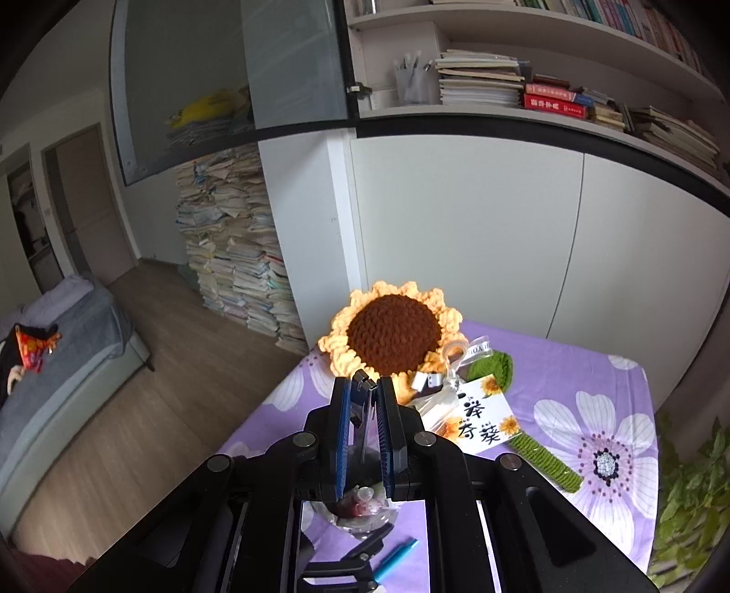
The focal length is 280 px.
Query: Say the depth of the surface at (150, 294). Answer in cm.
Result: 194.6cm
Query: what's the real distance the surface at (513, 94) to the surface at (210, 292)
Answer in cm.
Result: 166.3cm
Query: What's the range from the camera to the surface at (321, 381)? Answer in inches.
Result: 16.2in
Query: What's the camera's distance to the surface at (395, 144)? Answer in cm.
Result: 54.6cm
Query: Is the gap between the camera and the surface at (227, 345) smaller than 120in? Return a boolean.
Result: True
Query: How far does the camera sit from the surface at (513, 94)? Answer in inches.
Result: 15.5in
